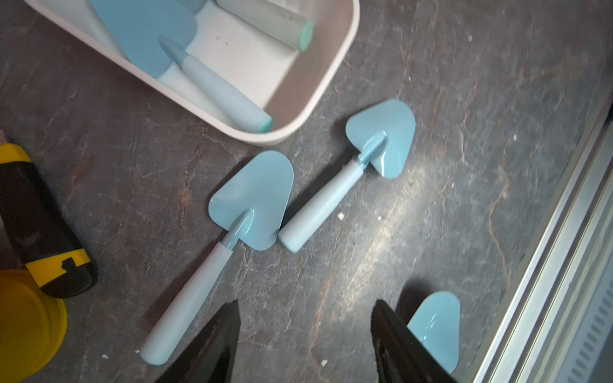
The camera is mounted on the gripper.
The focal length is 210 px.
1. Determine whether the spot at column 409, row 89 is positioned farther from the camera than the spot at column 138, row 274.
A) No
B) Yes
B)
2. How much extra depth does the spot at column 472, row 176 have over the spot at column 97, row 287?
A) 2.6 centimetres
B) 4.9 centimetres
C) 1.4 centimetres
B)
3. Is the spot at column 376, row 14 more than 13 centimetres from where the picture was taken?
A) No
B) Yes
B)
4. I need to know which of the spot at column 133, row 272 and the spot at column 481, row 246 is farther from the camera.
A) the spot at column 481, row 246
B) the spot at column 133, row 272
A)
